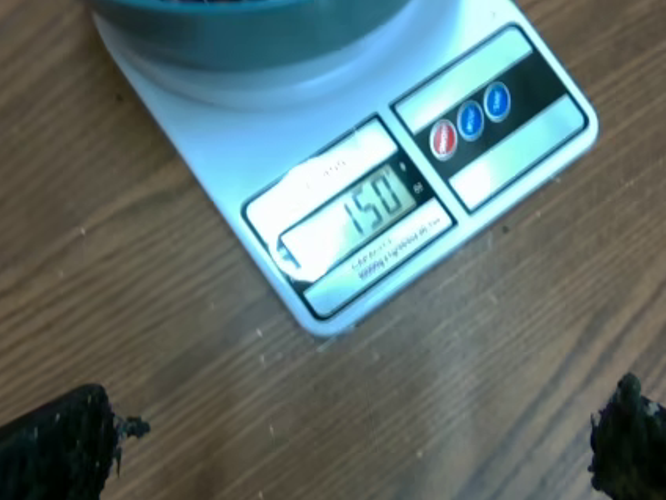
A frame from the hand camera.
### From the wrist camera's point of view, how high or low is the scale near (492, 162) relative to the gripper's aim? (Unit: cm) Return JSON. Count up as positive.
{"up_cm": 0.6}

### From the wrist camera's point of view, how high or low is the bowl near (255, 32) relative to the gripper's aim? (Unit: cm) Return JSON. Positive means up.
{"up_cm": 6.1}

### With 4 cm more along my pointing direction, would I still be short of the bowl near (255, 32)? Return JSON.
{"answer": true}

